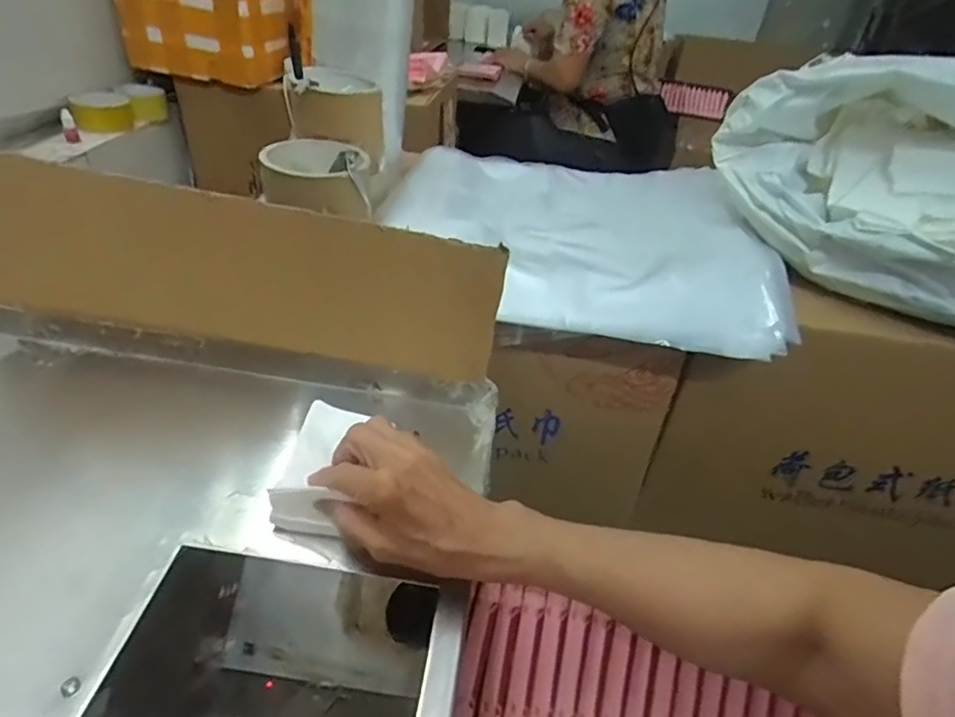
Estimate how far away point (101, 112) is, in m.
0.992
